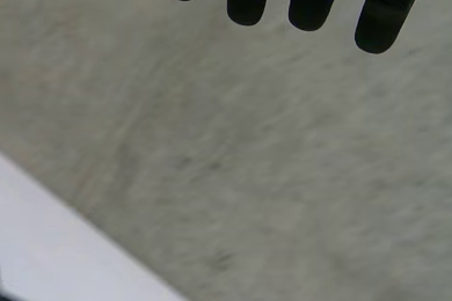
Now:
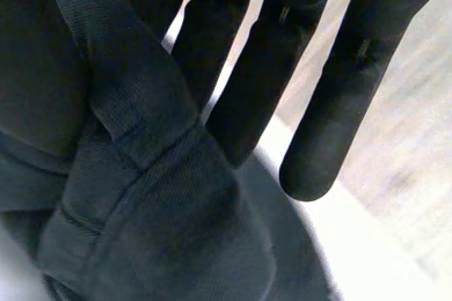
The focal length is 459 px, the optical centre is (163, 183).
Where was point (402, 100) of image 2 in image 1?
[202, 184]
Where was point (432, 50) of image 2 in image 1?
[217, 134]
